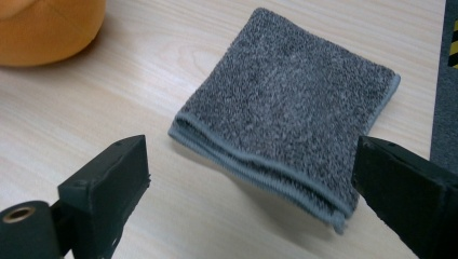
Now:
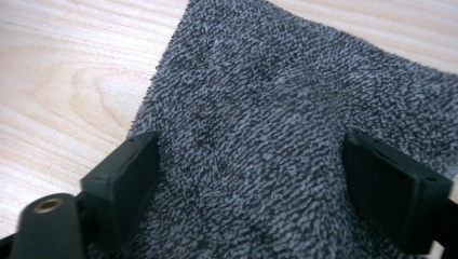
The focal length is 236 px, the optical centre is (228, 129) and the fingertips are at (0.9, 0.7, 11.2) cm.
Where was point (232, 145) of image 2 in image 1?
[266, 83]
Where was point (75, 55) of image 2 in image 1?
[180, 38]
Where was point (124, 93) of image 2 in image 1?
[206, 59]
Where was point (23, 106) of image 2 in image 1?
[152, 59]
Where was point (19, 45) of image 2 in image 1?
[151, 30]
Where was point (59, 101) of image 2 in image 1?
[171, 59]
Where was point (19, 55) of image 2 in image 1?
[151, 35]
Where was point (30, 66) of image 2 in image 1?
[156, 41]
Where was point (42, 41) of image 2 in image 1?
[163, 30]
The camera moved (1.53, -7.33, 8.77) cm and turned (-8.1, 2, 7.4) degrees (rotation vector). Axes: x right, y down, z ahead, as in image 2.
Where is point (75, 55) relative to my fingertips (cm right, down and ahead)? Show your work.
In image 1: (180, 38)
Lens distortion: small
Without the rotation = (180, 38) rotated by (8.1, -2, -7.4) degrees = (153, 5)
Parallax in x = 153 - 75 = 78 px
Pixels from centre = 153 - 228 = -75 px
Depth = (focal length * move right - pixels from centre * move ahead) / parallax = (236 * 1.53 - (-75) * 8.77) / 78 = (361.08 - (-657.75)) / 78 = 1018.83 / 78 = 13.1 cm
Right of the camera = (x - centre x) * depth / focal length = (75 - 228) * 13.1 / 236 = -8.5 cm
Down from the camera = (y - centre y) * depth / focal length = (55 - 129) * 13.1 / 236 = -4.1 cm
Offset = (right, down, depth) - fingertips = (-8.5, -4.1, 13.1) - (0.9, 0.7, 11.2) = (-9.4, -4.8, 1.9) cm
Between the fingers? no
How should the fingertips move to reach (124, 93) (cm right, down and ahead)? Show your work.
In image 1: (206, 59)
Lens distortion: small
Without the rotation = (206, 59) rotated by (8.1, -2, -7.4) degrees = (185, 25)
Parallax in y = 25 - 93 = -68 px
Pixels from centre = 25 - 129 = -104 px
Depth = (focal length * move down - pixels from centre * move ahead) / parallax = (236 * (-7.33) - (-104) * 8.77) / (-68) = (-1729.88 - (-912.08)) / (-68) = -817.8 / (-68) = 12.0 cm
Right of the camera = (x - centre x) * depth / focal length = (124 - 228) * 12.0 / 236 = -5.3 cm
Down from the camera = (y - centre y) * depth / focal length = (93 - 129) * 12.0 / 236 = -1.8 cm
Offset = (right, down, depth) - fingertips = (-5.3, -1.8, 12.0) - (0.9, 0.7, 11.2) = (-6.2, -2.5, 0.8) cm
Between the fingers? no
